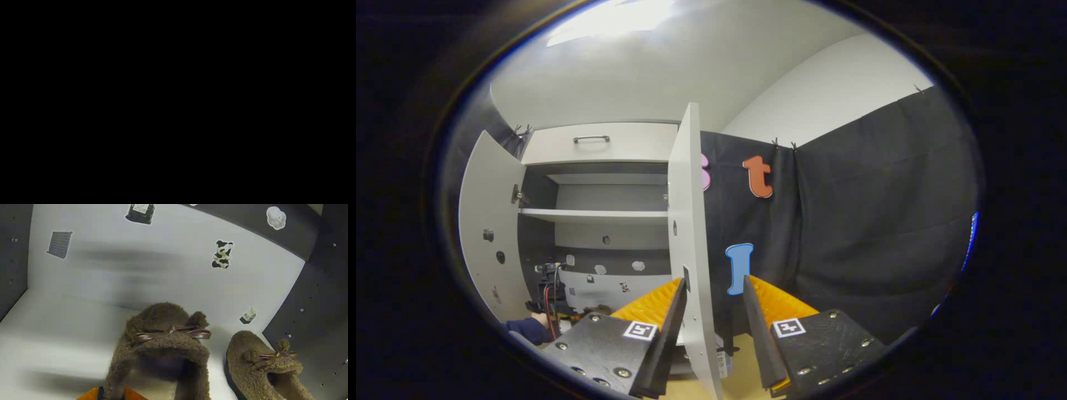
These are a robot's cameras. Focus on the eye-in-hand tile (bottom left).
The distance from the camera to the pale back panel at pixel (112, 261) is 11 inches.
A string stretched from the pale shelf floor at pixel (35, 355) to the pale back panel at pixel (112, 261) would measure 7 inches.
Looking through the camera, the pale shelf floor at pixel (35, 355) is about 7 inches away.
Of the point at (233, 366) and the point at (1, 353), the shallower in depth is the point at (1, 353).
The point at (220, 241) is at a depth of 12 inches.
